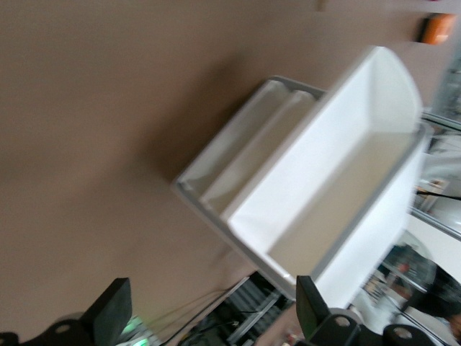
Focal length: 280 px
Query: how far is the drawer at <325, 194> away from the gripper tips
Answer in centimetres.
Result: 30.0 centimetres
